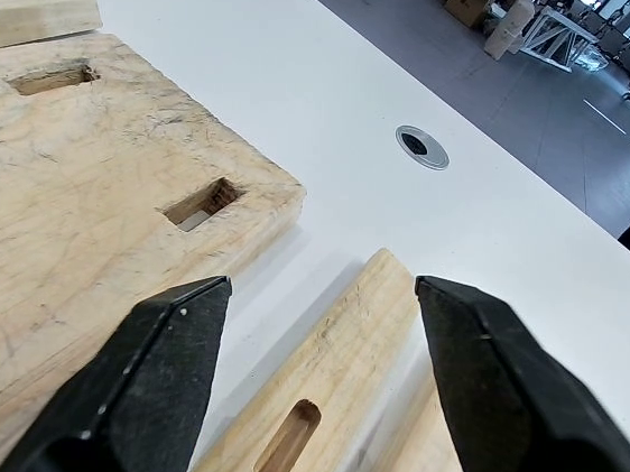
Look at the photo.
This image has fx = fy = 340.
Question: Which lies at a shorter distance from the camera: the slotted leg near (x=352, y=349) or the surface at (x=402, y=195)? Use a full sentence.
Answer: Looking at the slotted leg near (x=352, y=349) and the surface at (x=402, y=195), what sits nearer the lens is the slotted leg near (x=352, y=349).

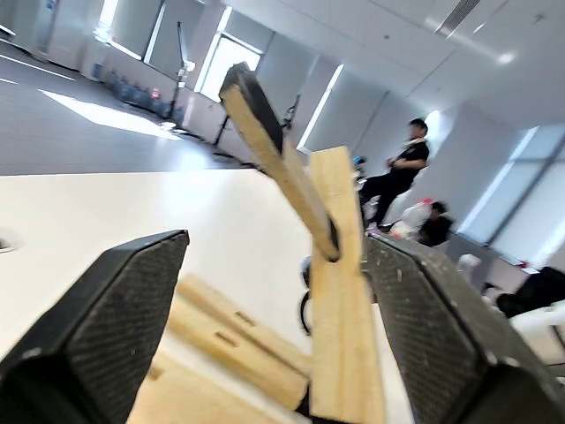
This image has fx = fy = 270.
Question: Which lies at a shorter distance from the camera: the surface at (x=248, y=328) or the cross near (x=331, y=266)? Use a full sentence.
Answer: Looking at the surface at (x=248, y=328) and the cross near (x=331, y=266), what sits nearer the lens is the cross near (x=331, y=266).

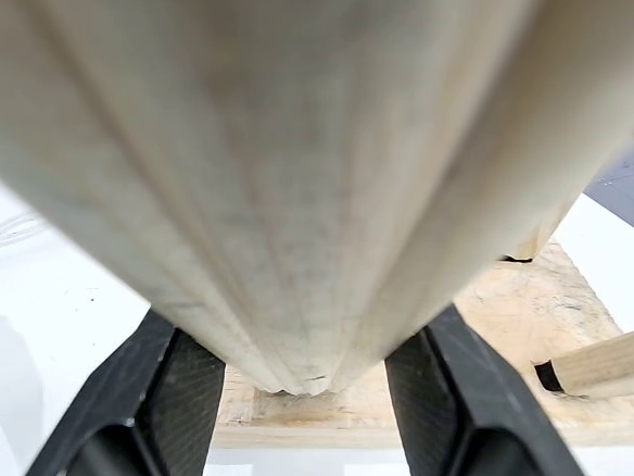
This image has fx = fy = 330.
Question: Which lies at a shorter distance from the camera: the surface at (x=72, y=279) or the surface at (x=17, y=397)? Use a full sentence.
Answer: Looking at the surface at (x=72, y=279) and the surface at (x=17, y=397), what sits nearer the lens is the surface at (x=17, y=397).

